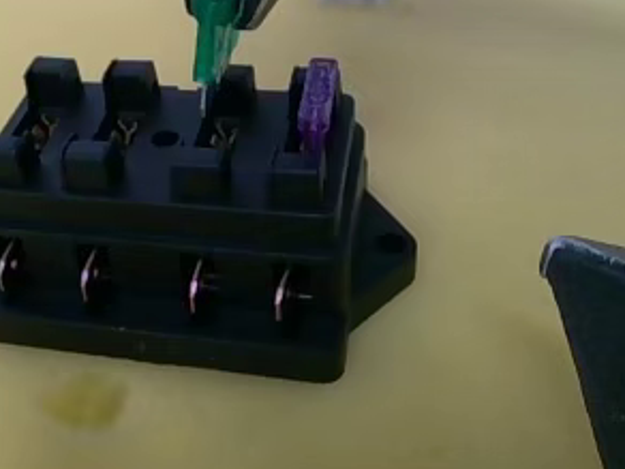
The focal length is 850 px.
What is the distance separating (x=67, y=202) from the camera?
12.9 cm

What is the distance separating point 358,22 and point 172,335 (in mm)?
114

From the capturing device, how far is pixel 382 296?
5.69 inches

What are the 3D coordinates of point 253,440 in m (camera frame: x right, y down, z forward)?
(-0.009, 0.030, 0.126)

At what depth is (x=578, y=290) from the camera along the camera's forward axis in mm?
101

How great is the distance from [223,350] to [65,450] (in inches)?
1.13

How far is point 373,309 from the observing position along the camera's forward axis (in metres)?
0.144

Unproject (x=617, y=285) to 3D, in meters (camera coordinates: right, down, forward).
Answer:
(0.031, 0.005, 0.093)

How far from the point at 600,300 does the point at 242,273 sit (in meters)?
0.054

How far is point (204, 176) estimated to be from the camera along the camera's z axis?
124mm

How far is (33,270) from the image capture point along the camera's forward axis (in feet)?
0.454

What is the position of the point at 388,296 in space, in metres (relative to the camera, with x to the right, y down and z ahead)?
(0.012, 0.010, 0.146)

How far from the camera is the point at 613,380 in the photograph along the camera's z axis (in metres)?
0.094

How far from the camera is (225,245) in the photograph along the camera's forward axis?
0.129 m

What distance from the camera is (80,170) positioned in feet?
0.414
